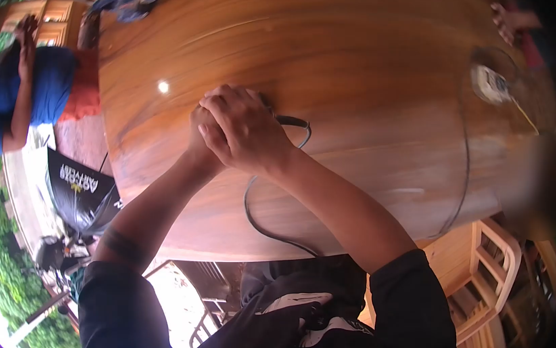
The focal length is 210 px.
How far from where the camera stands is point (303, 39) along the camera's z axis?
0.344 m

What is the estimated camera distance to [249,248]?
18.48 inches

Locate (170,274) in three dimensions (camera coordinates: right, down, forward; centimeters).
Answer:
(-68.9, 65.2, 111.2)

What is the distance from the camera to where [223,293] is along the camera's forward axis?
1.148 meters

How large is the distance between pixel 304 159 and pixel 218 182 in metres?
0.259

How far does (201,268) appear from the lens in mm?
1273

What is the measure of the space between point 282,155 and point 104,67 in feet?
2.029

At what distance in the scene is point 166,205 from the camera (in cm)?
22.8

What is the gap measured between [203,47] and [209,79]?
0.077 meters

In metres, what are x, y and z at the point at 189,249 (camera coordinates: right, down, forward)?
(-0.233, 0.202, 0.495)

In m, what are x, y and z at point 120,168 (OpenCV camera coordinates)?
(-0.444, -0.018, 0.466)

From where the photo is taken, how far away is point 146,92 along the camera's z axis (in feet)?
1.339

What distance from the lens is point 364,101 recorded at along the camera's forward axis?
0.369m

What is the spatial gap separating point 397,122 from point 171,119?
496mm

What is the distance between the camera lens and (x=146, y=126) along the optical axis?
1.420ft

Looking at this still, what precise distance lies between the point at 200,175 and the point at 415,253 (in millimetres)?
296

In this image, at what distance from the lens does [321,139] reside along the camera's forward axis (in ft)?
1.316
